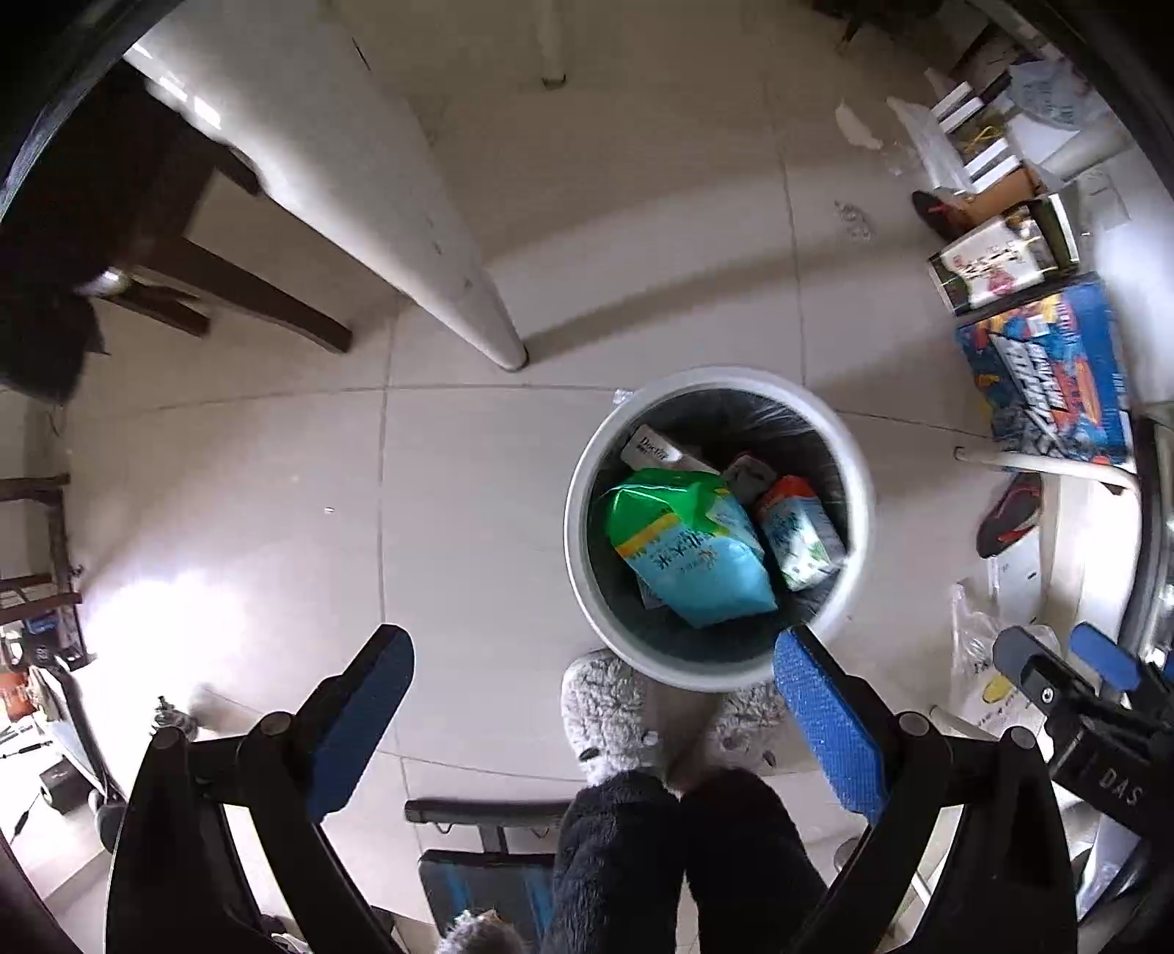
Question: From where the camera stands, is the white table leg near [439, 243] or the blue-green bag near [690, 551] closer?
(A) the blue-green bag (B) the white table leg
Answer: (B) the white table leg

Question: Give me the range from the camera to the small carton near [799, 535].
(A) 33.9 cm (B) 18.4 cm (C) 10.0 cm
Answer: (A) 33.9 cm

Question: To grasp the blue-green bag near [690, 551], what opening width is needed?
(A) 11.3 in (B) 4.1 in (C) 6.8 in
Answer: (B) 4.1 in

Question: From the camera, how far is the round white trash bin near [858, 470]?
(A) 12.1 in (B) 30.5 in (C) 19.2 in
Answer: (A) 12.1 in

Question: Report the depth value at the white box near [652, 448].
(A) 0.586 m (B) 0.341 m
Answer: (B) 0.341 m

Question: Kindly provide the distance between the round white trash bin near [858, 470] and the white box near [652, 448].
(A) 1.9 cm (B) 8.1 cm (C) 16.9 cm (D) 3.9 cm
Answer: (C) 16.9 cm

